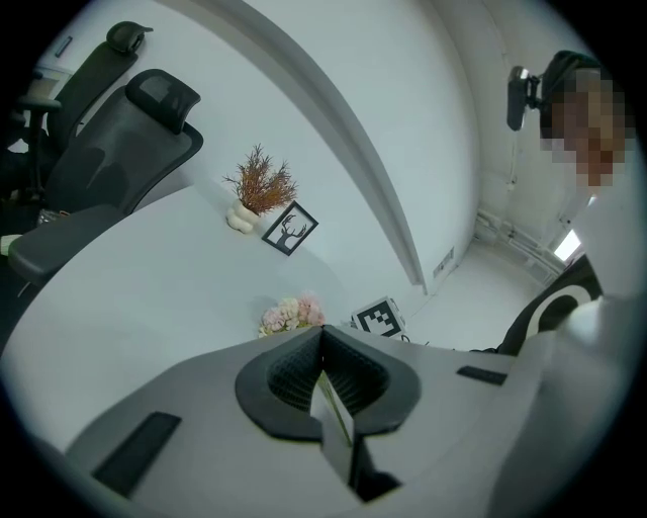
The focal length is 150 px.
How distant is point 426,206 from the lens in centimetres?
116.8

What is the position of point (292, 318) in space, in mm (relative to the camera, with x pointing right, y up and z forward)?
(-52, -111, 258)

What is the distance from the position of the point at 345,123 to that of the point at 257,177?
0.662 meters

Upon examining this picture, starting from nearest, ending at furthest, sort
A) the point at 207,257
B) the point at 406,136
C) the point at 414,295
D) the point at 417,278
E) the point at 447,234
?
1. the point at 207,257
2. the point at 406,136
3. the point at 447,234
4. the point at 417,278
5. the point at 414,295

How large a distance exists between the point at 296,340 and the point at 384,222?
136.3 centimetres

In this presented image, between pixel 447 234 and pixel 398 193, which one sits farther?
pixel 447 234

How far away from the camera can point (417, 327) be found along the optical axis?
2.423 meters

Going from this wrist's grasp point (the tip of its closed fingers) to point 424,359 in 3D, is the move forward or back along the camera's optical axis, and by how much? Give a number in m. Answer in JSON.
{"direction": "back", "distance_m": 0.053}

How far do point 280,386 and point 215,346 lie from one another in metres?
0.156

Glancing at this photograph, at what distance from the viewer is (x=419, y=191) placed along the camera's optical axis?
3.407 ft

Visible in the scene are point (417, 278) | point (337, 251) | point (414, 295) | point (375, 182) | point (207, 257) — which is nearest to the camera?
point (207, 257)

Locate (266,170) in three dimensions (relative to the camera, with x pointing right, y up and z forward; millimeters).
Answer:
(-169, 262, 416)

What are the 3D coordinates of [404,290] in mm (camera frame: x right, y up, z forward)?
(1346, -564, 2268)

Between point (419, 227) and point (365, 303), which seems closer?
point (419, 227)

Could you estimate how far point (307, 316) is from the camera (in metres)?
0.267

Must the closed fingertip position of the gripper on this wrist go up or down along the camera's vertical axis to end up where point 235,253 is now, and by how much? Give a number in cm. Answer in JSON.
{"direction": "up", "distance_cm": 6.0}

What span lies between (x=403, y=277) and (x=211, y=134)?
7.923ft

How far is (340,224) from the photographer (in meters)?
1.092

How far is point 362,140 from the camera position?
0.728m

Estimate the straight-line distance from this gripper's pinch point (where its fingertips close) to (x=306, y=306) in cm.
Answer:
17.3

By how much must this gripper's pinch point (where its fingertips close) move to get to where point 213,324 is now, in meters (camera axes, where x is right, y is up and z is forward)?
(-0.160, -0.043, 0.069)

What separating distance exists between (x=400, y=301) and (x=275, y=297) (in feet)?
8.600

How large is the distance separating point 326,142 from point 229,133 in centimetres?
50.7

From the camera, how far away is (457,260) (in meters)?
2.411

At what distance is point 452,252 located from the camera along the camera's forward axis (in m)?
2.070

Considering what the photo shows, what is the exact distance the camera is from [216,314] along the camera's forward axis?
7.67 inches
